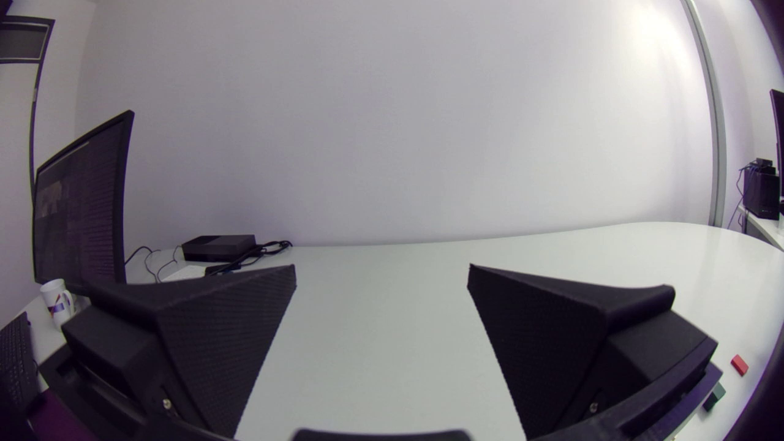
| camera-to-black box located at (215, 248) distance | 72.1 cm |
